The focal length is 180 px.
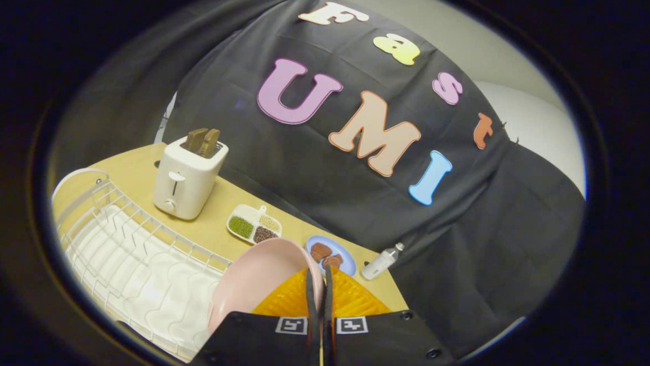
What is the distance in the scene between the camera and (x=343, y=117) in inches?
26.66

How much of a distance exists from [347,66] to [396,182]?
24.47 inches

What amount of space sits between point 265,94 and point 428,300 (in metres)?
1.399

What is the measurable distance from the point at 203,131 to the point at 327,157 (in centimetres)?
47.5

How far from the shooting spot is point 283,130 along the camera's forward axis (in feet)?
2.216

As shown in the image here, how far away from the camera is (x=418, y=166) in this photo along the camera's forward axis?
761 millimetres

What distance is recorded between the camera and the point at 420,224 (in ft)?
2.656

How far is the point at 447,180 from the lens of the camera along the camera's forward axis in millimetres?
790

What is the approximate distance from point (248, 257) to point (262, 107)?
0.645 meters

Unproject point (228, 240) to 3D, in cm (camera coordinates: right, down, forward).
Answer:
(-23.3, 15.6, 37.5)

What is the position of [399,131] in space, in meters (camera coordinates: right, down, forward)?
(0.313, -0.255, 0.706)

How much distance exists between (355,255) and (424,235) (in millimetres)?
474

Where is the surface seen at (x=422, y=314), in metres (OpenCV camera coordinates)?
(0.552, 0.816, 0.634)

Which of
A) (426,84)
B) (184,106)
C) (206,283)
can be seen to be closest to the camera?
(206,283)

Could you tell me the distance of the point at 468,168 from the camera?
78.1 cm

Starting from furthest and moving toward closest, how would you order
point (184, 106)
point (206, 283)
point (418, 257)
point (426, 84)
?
point (418, 257) > point (426, 84) > point (184, 106) > point (206, 283)

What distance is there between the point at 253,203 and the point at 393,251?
492mm

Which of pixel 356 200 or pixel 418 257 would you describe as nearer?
pixel 356 200

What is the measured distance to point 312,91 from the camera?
635 millimetres

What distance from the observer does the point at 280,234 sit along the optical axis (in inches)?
19.56

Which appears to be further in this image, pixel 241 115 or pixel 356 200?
pixel 356 200

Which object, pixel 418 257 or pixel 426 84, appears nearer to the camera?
pixel 426 84

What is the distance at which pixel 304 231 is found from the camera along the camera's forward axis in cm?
61.8
